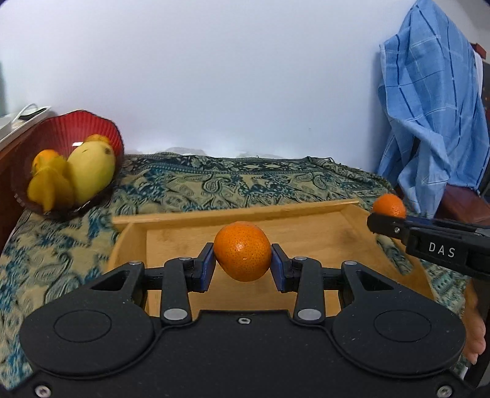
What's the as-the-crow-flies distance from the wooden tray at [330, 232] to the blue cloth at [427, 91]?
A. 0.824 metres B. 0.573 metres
B
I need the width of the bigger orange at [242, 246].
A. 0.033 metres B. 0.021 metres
A
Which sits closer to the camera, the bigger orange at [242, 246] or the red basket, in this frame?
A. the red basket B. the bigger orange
B
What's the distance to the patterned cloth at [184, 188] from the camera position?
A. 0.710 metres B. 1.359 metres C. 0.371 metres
C
